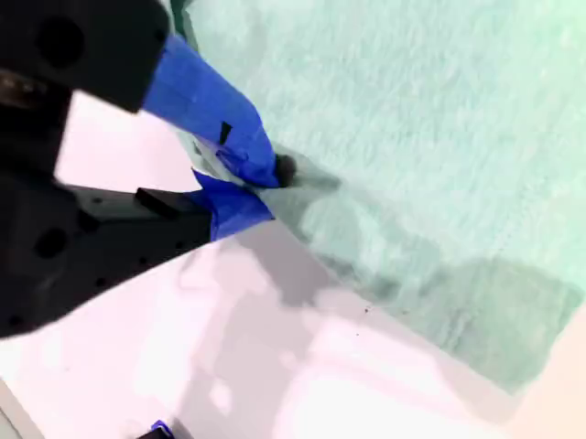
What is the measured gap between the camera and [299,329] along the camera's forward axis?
0.404 feet

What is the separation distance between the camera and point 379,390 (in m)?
0.109

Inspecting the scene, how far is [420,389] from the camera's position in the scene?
0.337 feet

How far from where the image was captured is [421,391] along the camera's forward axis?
0.103 m
